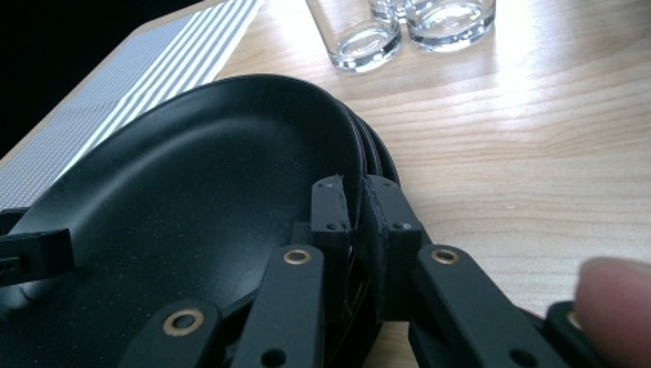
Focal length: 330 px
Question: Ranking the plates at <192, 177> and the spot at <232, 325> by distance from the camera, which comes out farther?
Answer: The plates at <192, 177>

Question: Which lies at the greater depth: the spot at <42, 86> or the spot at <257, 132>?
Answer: The spot at <42, 86>

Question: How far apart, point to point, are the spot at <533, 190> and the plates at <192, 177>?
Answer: Around 7.2 inches

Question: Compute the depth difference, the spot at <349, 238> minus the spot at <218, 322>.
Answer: Around 0.8 inches

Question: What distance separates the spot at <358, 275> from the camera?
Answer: Around 3.6 inches

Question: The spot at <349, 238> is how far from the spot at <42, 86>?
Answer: Around 53.2 inches

